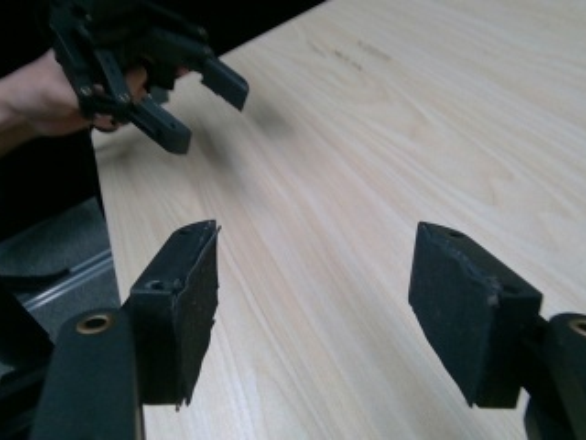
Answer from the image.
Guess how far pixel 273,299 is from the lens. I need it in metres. about 0.240 m
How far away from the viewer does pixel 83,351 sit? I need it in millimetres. about 59 mm
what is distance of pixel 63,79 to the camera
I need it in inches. about 12.2 in
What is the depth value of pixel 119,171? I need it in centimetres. about 37.6 cm
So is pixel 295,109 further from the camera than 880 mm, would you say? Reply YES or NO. NO
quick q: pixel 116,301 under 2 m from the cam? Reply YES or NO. YES
